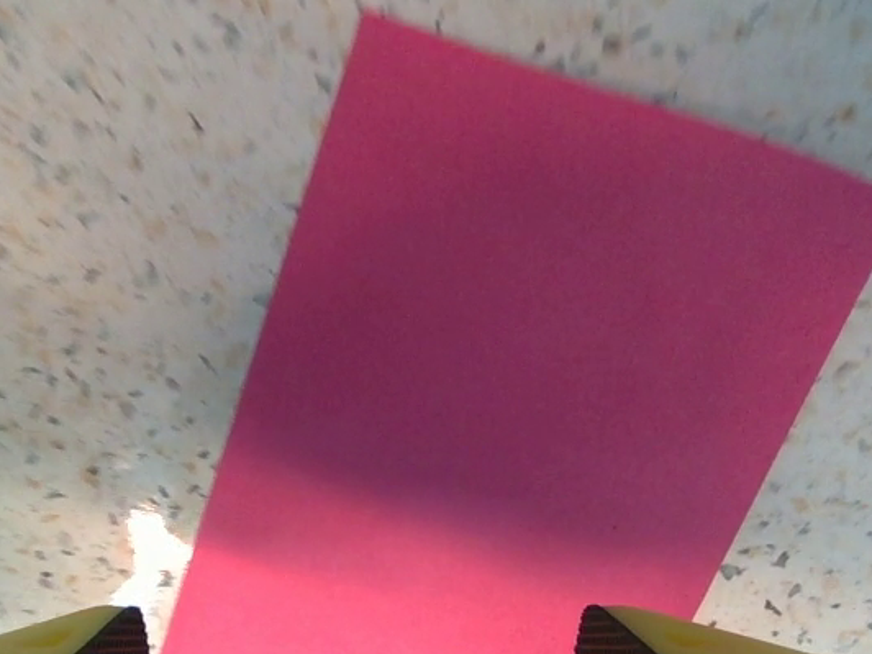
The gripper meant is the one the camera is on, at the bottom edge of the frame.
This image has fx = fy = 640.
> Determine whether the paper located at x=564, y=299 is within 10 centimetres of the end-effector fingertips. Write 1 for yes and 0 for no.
1
